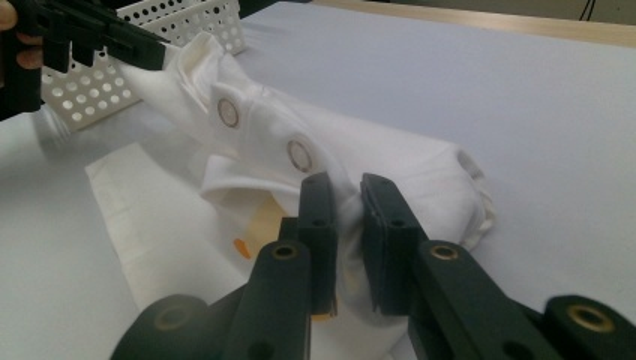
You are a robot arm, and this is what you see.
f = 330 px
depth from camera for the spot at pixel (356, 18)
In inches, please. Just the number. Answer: 18.0
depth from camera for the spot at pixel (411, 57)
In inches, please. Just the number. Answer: 13.3
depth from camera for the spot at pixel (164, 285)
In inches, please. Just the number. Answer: 7.4
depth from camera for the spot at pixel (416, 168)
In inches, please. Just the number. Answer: 5.7
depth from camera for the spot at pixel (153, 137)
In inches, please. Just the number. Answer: 12.6
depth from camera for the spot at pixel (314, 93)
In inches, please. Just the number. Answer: 12.7
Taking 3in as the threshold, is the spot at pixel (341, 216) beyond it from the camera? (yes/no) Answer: yes
